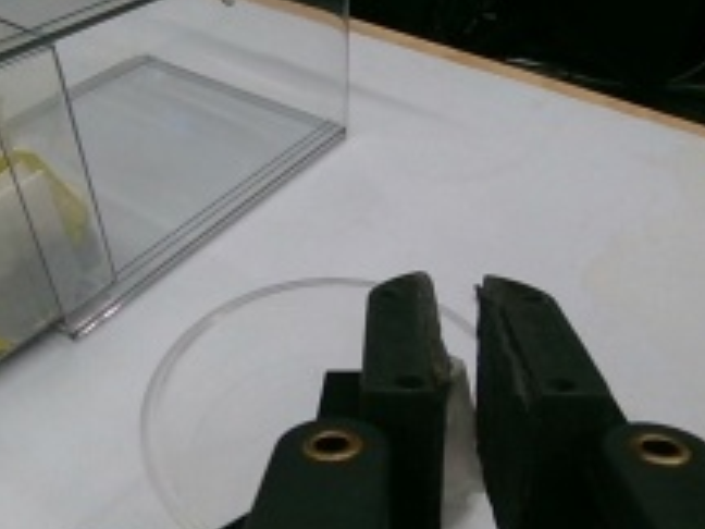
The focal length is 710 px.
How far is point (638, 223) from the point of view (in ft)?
1.084

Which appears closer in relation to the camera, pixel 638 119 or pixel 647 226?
pixel 647 226

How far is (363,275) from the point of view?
0.298m

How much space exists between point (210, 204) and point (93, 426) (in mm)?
108

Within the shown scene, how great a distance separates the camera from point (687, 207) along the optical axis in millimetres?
342

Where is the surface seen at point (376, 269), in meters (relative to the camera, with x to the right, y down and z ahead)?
(0.011, 0.003, 0.302)

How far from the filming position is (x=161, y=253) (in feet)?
0.958

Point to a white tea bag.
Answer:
(458,426)

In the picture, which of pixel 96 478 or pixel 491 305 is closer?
pixel 491 305

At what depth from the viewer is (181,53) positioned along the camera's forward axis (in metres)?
0.261

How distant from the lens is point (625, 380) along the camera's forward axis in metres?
0.257

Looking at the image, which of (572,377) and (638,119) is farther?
(638,119)

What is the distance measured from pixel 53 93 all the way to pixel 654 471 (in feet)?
0.685

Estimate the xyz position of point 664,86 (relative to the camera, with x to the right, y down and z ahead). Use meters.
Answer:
(0.732, -0.416, 1.648)

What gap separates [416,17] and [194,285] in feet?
4.531

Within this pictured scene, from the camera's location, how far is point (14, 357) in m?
0.261

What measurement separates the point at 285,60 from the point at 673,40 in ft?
4.885

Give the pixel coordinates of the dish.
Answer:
[197,396]

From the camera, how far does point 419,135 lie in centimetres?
38.6
